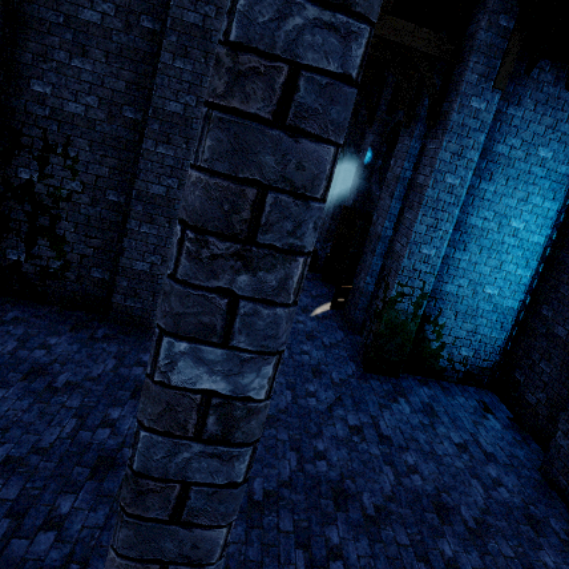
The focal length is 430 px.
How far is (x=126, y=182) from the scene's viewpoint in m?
8.02

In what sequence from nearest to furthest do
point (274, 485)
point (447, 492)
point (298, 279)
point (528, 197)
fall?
point (298, 279), point (274, 485), point (447, 492), point (528, 197)

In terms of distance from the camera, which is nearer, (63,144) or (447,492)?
(447,492)

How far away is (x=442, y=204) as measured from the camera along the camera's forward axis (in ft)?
26.3

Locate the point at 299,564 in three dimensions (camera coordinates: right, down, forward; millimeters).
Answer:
(204, 2999, 5051)

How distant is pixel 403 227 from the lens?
868 centimetres

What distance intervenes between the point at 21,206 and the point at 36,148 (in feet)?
3.66

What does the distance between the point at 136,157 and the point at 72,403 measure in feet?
13.7

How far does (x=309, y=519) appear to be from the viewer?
5.61 meters

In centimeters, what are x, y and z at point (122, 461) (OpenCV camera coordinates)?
(-194, 213, 578)

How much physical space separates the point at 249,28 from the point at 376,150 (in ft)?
41.8

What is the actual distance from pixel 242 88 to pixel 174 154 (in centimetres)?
673

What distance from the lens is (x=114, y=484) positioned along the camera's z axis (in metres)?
5.47

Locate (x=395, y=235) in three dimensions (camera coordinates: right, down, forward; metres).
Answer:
(2.67, -1.18, 9.88)

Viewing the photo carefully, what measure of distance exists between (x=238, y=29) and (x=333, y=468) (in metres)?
6.29

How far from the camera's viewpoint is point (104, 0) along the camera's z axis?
6.92m

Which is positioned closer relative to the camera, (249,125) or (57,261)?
(249,125)

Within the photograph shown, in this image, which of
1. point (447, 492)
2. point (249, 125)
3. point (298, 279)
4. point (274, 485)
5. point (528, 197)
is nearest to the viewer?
point (249, 125)

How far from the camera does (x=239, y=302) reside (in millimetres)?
1579

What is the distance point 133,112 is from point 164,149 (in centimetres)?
88

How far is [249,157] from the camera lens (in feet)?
4.58

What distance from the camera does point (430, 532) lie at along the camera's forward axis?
229 inches

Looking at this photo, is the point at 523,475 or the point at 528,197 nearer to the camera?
the point at 523,475
